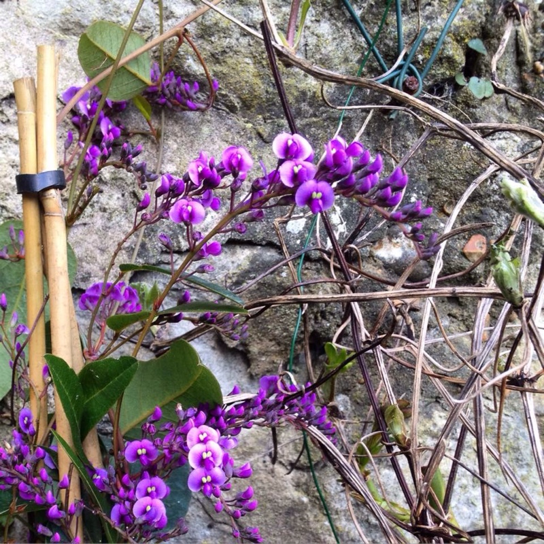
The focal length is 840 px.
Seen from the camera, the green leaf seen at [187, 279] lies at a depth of 28.6 cm.
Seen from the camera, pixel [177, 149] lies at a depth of 36.8 cm.
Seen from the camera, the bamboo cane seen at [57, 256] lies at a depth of 27.8 cm.
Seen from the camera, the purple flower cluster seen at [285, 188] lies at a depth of 25.3 cm.
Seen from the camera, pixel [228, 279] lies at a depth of 36.4 cm.
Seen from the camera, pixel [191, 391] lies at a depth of 28.6 cm.
